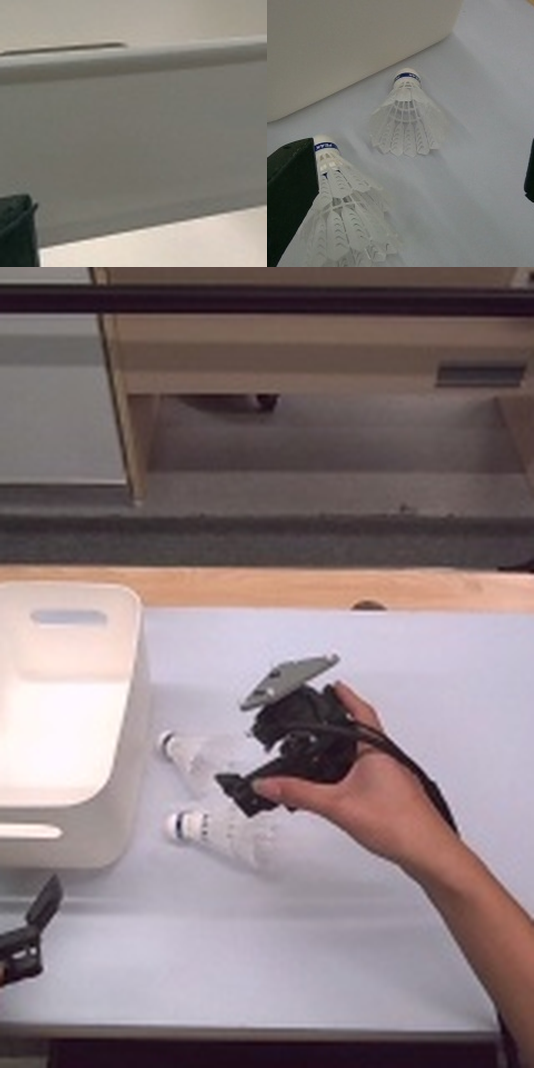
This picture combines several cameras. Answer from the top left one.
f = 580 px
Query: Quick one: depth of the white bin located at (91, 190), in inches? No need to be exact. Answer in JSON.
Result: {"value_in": 4}
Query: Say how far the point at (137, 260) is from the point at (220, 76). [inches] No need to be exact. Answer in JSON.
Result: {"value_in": 9}
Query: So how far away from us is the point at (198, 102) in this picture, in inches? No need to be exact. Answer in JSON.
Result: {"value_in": 4}
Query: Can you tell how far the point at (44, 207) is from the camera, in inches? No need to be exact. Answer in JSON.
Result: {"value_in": 4}
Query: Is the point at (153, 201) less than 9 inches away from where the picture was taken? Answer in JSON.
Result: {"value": true}
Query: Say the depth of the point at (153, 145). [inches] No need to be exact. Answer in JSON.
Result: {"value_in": 4}
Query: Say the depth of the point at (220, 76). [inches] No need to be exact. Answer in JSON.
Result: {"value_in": 4}
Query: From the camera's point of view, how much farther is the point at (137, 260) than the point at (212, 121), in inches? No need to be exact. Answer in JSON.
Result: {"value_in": 8}
